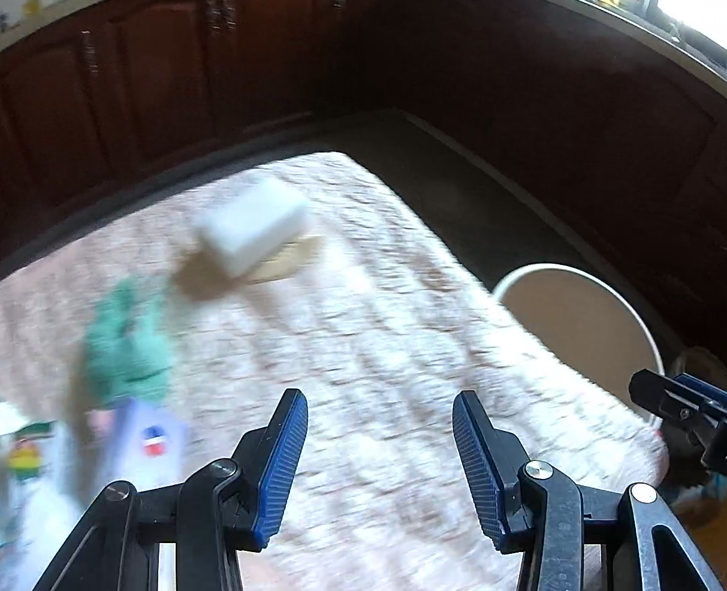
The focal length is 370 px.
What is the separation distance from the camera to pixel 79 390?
0.688 feet

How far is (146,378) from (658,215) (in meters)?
1.212

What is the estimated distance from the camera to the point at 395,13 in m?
1.152

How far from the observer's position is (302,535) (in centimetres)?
17.1

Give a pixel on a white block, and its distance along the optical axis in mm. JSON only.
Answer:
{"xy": [252, 223], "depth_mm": 273}

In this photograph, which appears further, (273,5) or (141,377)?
(273,5)

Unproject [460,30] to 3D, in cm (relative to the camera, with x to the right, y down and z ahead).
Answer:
(34.2, -98.6, 107.7)

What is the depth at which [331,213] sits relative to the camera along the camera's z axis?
1.094 feet

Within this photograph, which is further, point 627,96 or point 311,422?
point 627,96

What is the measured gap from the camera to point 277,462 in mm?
82

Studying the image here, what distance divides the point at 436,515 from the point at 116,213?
4.357ft

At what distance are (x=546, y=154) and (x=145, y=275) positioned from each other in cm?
123.3

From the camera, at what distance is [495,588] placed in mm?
130

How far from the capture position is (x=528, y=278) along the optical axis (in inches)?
16.96

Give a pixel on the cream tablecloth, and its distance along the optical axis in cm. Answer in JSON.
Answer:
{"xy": [373, 340], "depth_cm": 25.6}

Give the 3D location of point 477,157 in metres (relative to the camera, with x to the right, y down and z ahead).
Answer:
(0.449, -0.552, 1.356)

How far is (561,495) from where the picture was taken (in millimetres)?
61

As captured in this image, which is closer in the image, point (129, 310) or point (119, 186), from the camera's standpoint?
point (129, 310)

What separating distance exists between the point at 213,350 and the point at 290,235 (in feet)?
0.349
